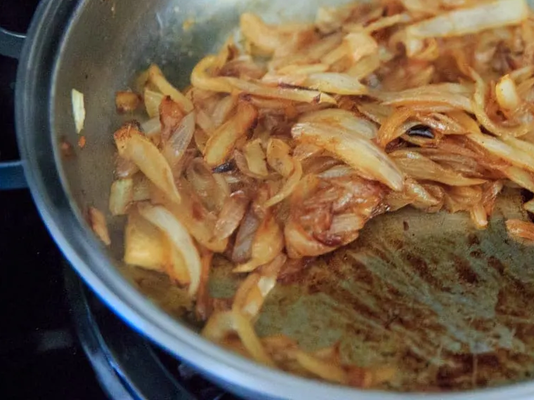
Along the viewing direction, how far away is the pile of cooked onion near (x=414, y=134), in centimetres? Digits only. 35.8
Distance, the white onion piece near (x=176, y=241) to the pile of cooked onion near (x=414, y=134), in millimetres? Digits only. 89
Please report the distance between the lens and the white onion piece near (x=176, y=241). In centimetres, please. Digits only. 31.9
